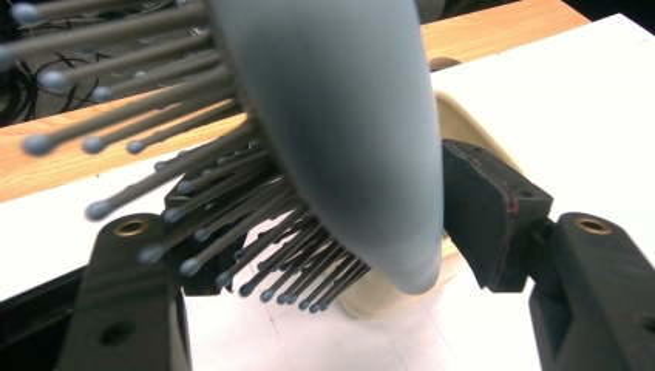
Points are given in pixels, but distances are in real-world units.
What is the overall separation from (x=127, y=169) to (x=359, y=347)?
213mm

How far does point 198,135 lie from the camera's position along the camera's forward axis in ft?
0.955

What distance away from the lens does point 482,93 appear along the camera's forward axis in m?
0.335

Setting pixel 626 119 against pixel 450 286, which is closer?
pixel 450 286

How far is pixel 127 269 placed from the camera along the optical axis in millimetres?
62

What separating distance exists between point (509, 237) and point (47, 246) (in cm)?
27.2

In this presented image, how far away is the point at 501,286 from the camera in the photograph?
86 millimetres

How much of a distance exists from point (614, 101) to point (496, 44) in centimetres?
13.9

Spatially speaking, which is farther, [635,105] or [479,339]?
[635,105]

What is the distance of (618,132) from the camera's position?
31.5 centimetres

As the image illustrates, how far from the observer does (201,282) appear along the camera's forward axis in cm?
8.4

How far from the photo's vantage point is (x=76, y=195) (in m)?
0.242

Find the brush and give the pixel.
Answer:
(352, 122)

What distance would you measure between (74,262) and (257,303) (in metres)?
0.123

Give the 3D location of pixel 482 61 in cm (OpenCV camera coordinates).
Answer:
(16.8, -13.6, 36.3)

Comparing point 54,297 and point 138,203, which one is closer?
point 54,297

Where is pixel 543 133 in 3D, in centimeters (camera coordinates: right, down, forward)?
(19.9, -4.8, 30.9)

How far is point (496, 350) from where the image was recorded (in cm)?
20.6
